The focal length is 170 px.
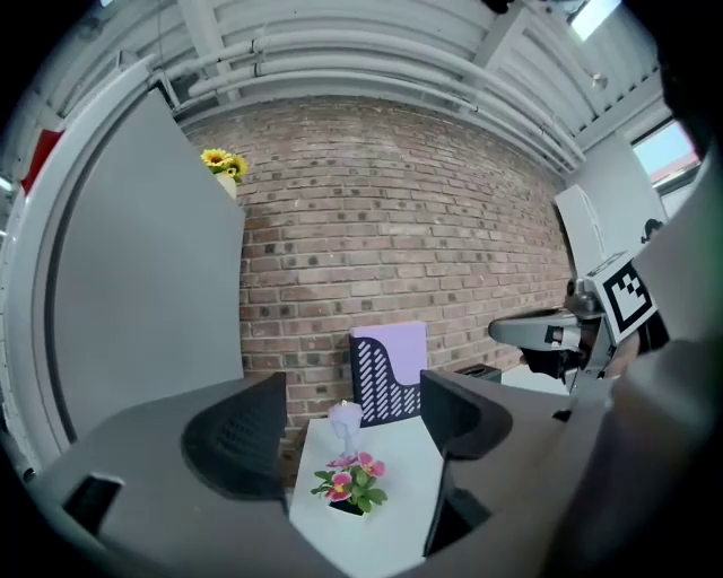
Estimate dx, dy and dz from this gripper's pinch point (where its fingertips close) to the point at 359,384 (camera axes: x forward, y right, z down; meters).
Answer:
(0.385, -0.016, 0.250)

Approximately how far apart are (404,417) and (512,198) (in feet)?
4.781

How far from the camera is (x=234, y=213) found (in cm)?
45.8

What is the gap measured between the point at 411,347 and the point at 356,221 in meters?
0.522

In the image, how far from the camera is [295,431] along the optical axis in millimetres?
516

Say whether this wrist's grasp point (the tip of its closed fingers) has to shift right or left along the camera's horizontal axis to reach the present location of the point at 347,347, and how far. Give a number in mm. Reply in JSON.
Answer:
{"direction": "left", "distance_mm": 62}

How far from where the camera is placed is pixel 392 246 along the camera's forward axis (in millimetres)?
677

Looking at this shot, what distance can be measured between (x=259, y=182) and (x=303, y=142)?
1.073ft

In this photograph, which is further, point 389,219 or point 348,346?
point 389,219

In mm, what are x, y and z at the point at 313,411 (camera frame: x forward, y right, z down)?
(541, -181, 460)

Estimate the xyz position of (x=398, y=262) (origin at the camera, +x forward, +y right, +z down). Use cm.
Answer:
(67.0, 14.4, -10.3)

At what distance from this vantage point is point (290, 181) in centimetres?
66.2

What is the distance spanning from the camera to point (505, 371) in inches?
26.54

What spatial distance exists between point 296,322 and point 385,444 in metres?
0.491

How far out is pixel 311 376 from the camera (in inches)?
22.10

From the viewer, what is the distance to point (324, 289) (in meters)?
0.613

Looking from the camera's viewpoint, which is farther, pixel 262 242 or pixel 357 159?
pixel 357 159

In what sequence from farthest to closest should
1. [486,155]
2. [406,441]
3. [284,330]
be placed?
[486,155], [284,330], [406,441]

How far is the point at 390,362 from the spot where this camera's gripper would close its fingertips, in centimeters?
45.5

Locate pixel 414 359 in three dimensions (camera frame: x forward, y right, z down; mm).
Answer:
(532, 173, 239)

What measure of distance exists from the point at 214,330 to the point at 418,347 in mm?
609

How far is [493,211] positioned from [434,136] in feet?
2.082

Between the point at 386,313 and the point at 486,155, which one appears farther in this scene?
the point at 486,155

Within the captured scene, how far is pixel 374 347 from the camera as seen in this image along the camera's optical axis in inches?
20.30

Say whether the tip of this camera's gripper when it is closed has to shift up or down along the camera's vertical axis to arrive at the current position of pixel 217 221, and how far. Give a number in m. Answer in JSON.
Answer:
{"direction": "up", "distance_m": 0.239}

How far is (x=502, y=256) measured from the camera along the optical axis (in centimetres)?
76.9

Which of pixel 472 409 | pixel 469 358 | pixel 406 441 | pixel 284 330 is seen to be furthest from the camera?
pixel 469 358
